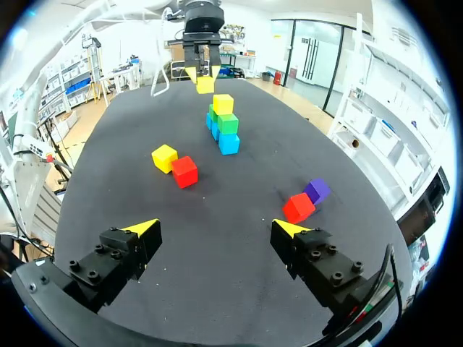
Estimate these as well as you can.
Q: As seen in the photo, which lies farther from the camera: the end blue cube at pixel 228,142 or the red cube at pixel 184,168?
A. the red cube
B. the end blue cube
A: B
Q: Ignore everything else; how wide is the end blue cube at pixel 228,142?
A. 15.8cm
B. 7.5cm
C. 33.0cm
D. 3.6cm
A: D
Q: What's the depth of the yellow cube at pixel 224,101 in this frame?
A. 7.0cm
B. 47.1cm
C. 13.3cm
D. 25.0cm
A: D
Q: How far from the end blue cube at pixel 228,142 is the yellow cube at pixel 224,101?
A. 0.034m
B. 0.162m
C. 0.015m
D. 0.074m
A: D
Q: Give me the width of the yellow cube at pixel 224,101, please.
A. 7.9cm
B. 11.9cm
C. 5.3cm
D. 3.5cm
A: D
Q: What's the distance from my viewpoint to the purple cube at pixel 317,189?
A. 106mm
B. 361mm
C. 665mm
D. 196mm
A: D
